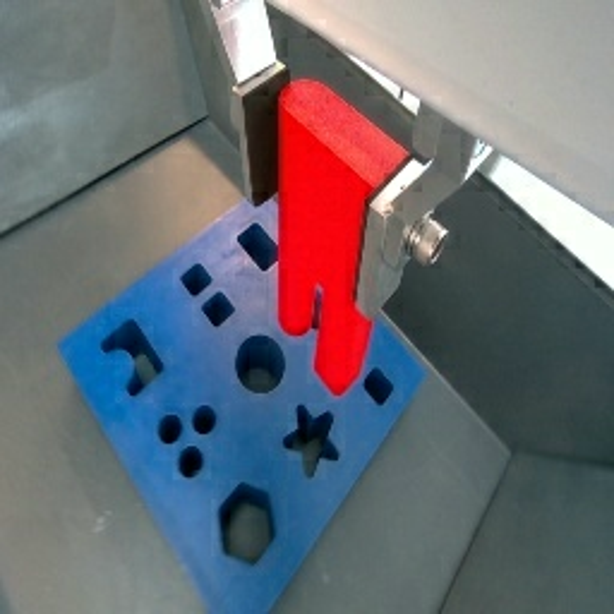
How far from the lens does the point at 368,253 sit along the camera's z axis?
120 mm

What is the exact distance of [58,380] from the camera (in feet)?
1.13

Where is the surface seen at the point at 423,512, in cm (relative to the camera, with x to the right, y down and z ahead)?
(11.3, 14.1, 34.1)

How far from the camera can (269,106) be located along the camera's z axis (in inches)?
5.43

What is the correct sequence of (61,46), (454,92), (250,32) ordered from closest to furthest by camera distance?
(454,92)
(250,32)
(61,46)

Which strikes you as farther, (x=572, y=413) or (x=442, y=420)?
(x=442, y=420)

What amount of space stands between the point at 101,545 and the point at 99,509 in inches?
0.84

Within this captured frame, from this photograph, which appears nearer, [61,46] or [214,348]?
[214,348]

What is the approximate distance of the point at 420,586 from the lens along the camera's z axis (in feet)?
1.03

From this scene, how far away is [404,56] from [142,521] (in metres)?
0.32

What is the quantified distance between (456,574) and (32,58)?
1.886 feet

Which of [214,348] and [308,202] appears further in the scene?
[214,348]

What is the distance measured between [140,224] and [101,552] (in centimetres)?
25.9

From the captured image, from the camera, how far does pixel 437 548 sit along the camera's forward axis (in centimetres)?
33.0

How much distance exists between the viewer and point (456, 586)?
312mm

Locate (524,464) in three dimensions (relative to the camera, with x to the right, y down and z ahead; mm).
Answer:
(217, 114, 358)

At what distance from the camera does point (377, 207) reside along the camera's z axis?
0.11m

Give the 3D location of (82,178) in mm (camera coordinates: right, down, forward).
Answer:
(-255, -113, 435)

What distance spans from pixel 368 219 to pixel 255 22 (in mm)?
65

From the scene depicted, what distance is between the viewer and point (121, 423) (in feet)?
0.94

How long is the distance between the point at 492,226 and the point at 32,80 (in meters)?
0.49

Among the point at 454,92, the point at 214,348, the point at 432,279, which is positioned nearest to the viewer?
the point at 454,92

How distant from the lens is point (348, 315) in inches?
6.12
